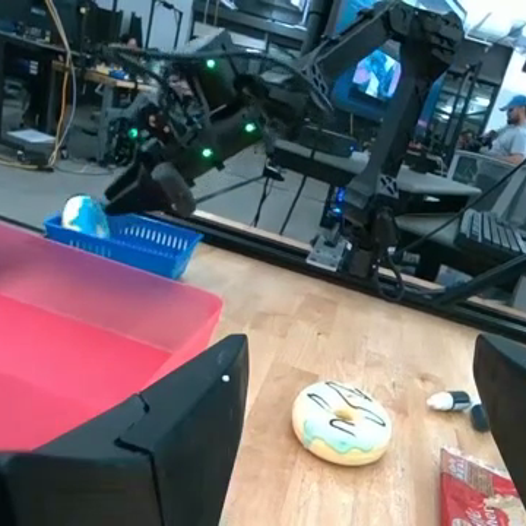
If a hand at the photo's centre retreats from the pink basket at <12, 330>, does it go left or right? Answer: Right
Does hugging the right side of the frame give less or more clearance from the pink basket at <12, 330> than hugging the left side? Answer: More
